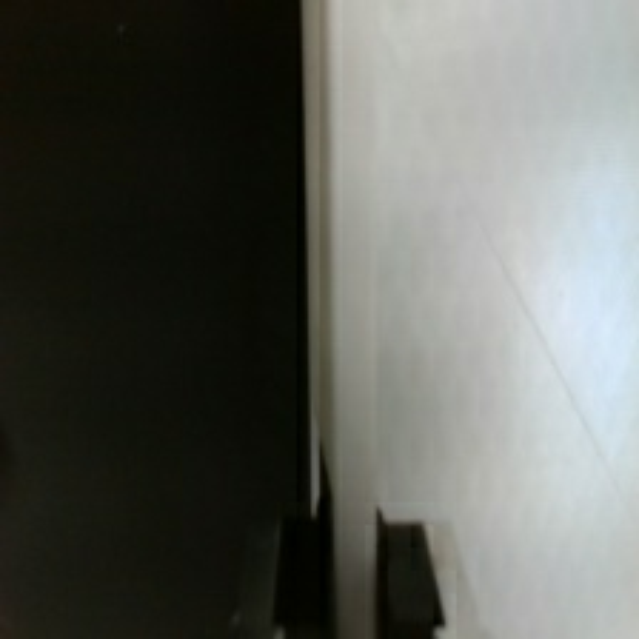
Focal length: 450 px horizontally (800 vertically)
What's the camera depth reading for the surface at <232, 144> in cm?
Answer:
12.0 centimetres.
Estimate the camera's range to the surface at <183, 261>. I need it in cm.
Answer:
12.4 centimetres.
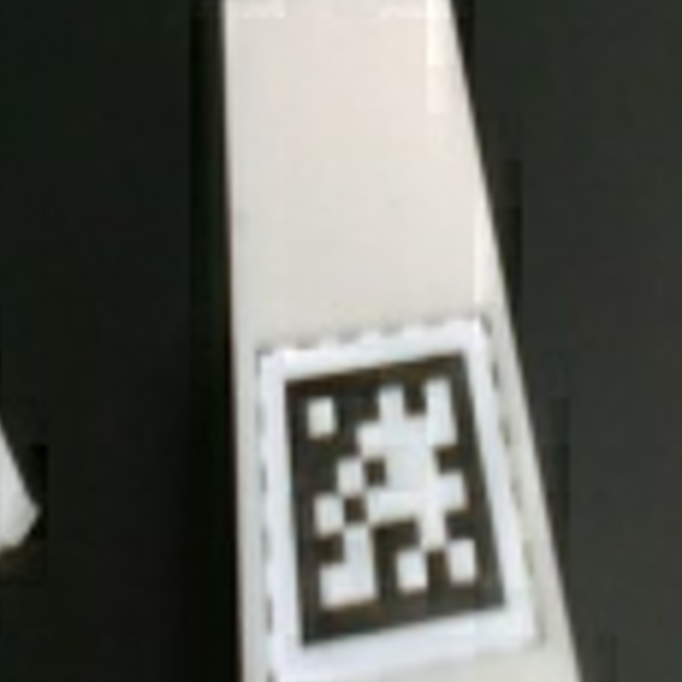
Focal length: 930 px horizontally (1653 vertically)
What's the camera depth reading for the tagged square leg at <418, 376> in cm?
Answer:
9.9 centimetres.
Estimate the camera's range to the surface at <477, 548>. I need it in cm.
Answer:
8.9 centimetres.
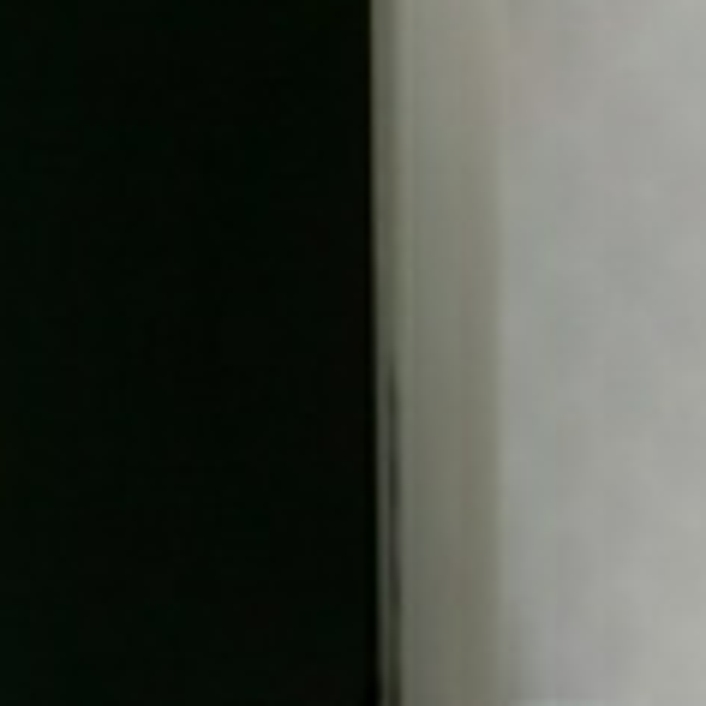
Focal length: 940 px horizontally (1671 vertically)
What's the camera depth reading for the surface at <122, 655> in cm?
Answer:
14.5 centimetres.
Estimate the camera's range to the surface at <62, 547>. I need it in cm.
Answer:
14.3 centimetres.
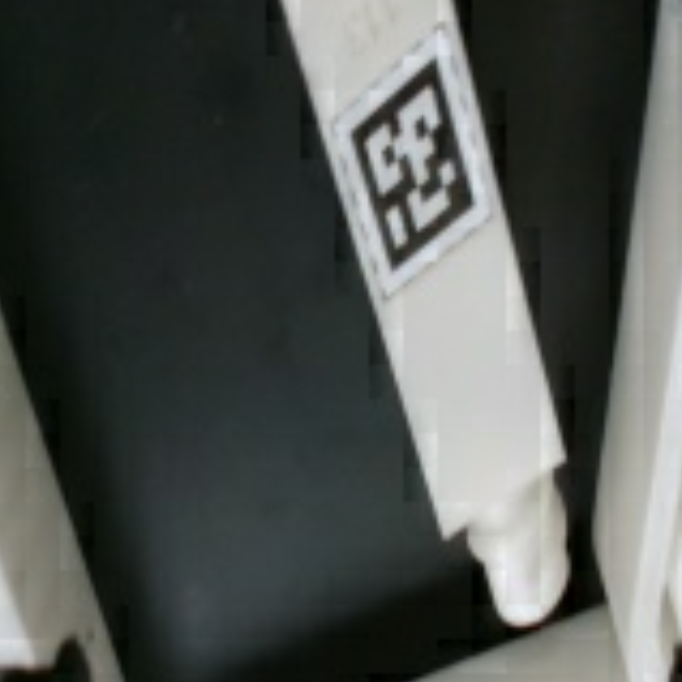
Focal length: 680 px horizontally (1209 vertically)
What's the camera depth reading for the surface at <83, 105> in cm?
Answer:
17.3 centimetres.
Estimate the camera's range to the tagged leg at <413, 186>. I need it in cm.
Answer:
14.4 centimetres.
